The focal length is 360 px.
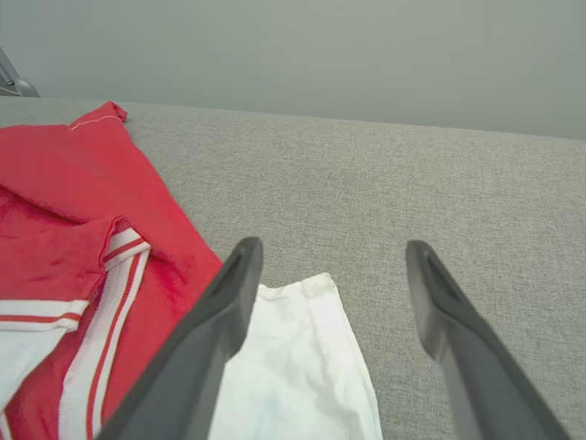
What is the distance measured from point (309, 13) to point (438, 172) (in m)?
0.314

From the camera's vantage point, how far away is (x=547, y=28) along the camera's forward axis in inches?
15.59

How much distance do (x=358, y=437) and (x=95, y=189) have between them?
0.760 ft

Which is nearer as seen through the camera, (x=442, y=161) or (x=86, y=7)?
(x=442, y=161)

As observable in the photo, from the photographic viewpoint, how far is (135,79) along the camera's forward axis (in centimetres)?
66.6

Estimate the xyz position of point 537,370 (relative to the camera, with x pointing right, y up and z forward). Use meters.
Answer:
(0.130, -0.080, 0.181)

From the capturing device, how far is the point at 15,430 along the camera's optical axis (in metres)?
0.181

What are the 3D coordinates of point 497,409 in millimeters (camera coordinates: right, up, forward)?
(35, -33, 59)

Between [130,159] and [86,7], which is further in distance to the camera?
[86,7]

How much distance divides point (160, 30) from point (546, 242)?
0.599m

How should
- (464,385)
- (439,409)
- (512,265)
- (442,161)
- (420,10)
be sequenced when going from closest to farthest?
(464,385) < (439,409) < (512,265) < (442,161) < (420,10)

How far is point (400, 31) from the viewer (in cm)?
45.6

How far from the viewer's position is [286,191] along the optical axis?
11.33 inches

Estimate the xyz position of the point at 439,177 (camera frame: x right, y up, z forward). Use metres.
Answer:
(0.121, 0.034, 0.290)

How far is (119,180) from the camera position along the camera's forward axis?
28.6 cm

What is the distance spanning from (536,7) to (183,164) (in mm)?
427

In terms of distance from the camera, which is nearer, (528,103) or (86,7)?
(528,103)

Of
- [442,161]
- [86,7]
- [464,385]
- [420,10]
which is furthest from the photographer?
[86,7]

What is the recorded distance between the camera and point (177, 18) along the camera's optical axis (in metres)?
0.548

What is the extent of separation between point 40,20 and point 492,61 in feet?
2.410

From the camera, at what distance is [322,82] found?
54.5 centimetres

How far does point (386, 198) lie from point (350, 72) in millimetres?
314

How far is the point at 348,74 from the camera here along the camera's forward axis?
1.714ft
